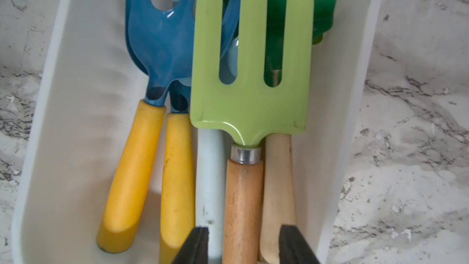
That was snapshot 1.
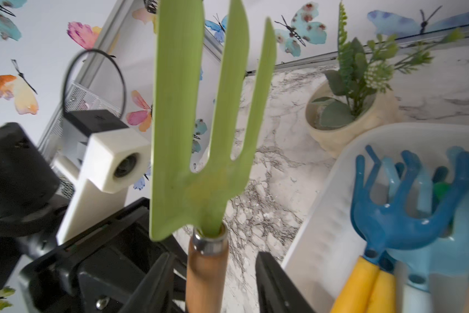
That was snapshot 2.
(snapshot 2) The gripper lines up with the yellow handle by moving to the right.
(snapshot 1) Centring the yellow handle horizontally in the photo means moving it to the right.
